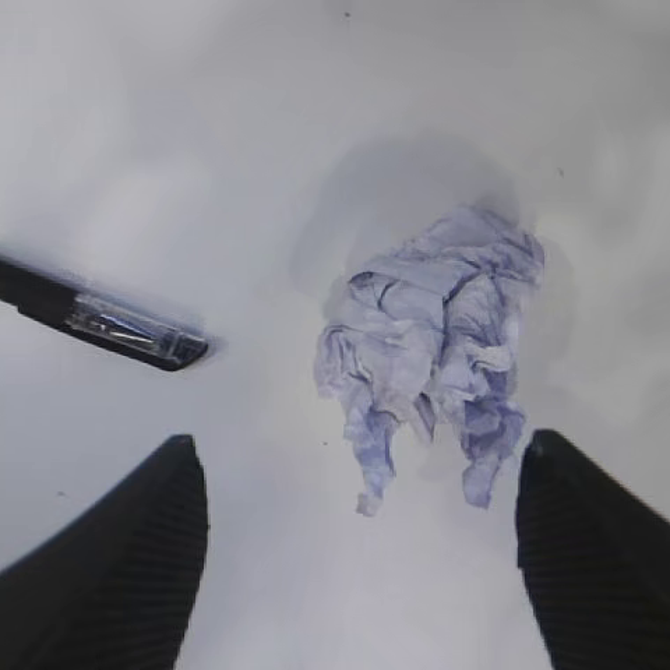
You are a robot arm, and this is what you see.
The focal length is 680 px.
Is the pen on the gripper's right or left side? left
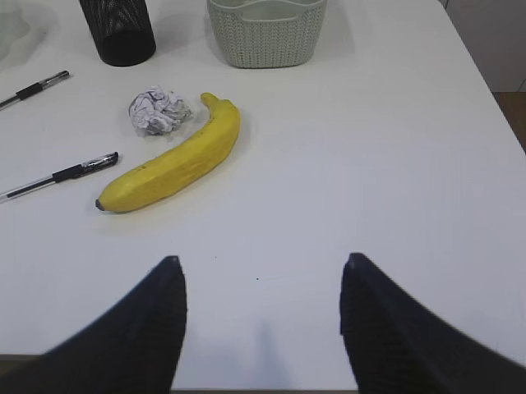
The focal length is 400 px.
Is the pen at (88, 167) on the gripper's right or left side? left
